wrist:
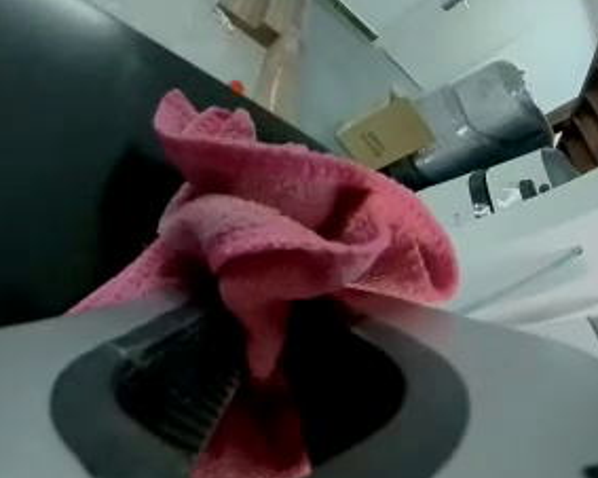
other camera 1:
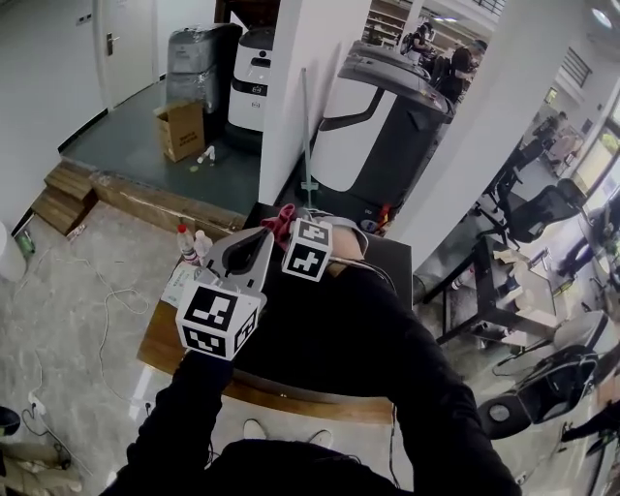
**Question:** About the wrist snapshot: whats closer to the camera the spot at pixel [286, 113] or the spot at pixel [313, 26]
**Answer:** Pretty sure it's the spot at pixel [286, 113].

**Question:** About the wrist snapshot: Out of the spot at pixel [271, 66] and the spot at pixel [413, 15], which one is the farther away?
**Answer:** The spot at pixel [413, 15] is the farther one.

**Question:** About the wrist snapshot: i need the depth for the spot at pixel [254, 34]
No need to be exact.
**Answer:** Its depth is about 2.0 m.

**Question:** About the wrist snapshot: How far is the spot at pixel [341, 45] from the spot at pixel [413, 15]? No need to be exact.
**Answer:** It's about 0.9 m.

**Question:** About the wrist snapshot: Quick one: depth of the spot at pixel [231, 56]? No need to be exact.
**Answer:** Depth: 1.9 m.

